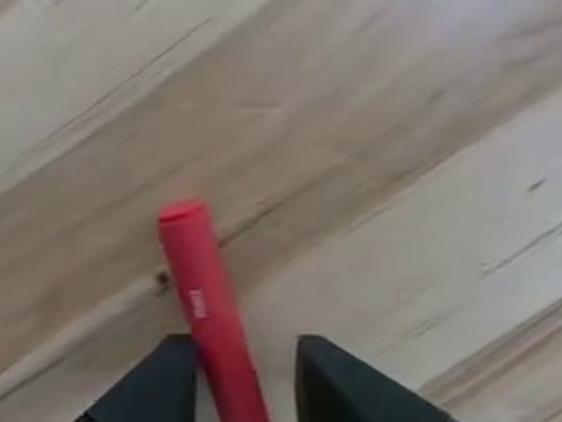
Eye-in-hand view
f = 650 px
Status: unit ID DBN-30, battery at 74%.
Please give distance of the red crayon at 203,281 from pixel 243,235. 0.4 inches
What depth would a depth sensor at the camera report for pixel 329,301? 4.1 inches
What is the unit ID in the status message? The unit ID is DBN-30.
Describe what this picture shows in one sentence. A red, marker-like stick lies on a wooden surface, with the two dark fingers of a gripper on either side of its lower part.
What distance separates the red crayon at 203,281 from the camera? 3.7 inches
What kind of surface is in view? Light wood with visible grain
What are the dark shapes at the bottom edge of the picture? They are the two fingers of a gripper.
